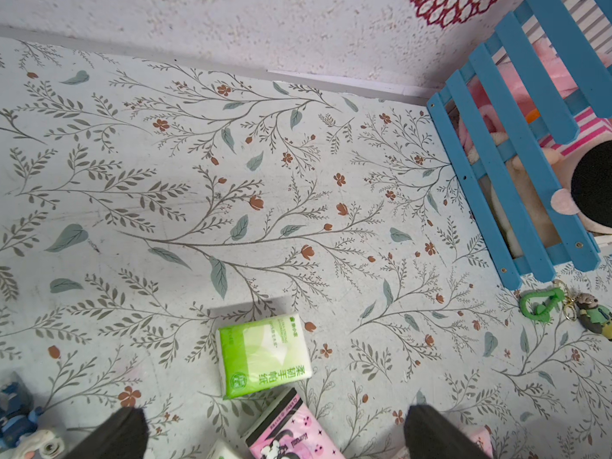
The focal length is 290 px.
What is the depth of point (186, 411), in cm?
24.0
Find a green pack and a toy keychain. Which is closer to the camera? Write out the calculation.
Green pack: at (262, 349), depth: about 24.5 cm
Toy keychain: at (594, 315), depth: about 40.8 cm
Compare the depths: 24.5 < 40.8
Closer: green pack
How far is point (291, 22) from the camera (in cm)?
37.9
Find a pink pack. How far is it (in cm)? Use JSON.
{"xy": [291, 445], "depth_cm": 23.1}
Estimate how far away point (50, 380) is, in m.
0.217
